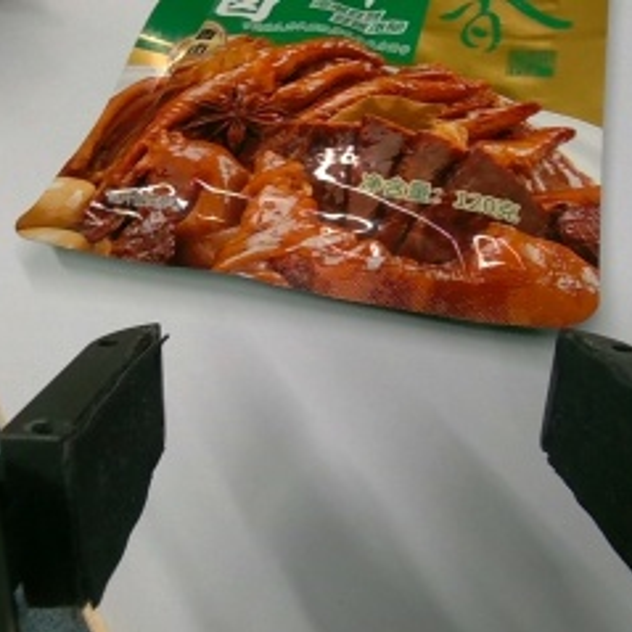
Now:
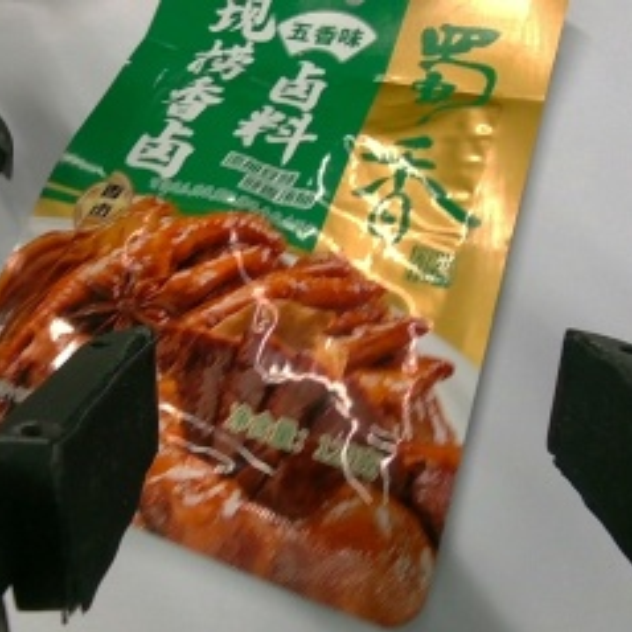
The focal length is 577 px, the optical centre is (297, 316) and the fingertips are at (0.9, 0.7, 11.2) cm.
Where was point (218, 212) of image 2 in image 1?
[315, 38]
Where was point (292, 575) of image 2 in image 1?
[451, 307]
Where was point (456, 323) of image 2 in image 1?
[569, 100]
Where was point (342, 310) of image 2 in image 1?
[452, 102]
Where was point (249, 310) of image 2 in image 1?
[364, 103]
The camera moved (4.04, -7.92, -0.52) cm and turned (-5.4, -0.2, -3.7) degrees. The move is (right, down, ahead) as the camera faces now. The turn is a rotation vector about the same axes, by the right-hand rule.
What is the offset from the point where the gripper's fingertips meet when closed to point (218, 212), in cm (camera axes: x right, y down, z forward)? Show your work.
In image 1: (315, 38)
Lens distortion: small
Corrected for the turn = (315, 38) rotated by (5.4, 0.2, 3.7) degrees = (339, -30)
Shift in y = -30 - 212 = -242 px
Pixels from centre = -30 - 316 = -346 px
Depth = (focal length × move down - pixels from centre × move ahead) / shift = (577 × (-7.92) - (-346) × (-0.52)) / (-242) = (-4569.84 - 179.92) / (-242) = -4749.76 / (-242) = 19.6 cm
Right of the camera = (x - centre x) × depth / focal length = (218 - 297) × 19.6 / 577 = -2.7 cm
Down from the camera = (y - centre y) × depth / focal length = (212 - 316) × 19.6 / 577 = -3.5 cm
From the fingertips = (right, down, depth) - fingertips = (-2.7, -3.5, 19.6) - (0.9, 0.7, 11.2) = (-3.6, -4.2, 8.4) cm
Is that point where the fingertips would close? no
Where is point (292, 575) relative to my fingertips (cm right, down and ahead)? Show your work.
In image 1: (451, 307)
Lens distortion: small
Corrected for the turn = (451, 307) rotated by (5.4, 0.2, 3.7) degrees = (456, 262)
Shift in y = 262 - 575 = -313 px
Pixels from centre = 262 - 316 = -54 px
Depth = (focal length × move down - pixels from centre × move ahead) / shift = (577 × (-7.92) - (-54) × (-0.52)) / (-313) = (-4569.84 - 28.08) / (-313) = -4597.92 / (-313) = 14.7 cm
Right of the camera = (x - centre x) × depth / focal length = (292 - 297) × 14.7 / 577 = -0.1 cm
Down from the camera = (y - centre y) × depth / focal length = (575 - 316) × 14.7 / 577 = 6.6 cm
From the fingertips = (right, down, depth) - fingertips = (-0.1, 6.6, 14.7) - (0.9, 0.7, 11.2) = (-1.0, 5.9, 3.5) cm
Is that point where the fingertips would close? no
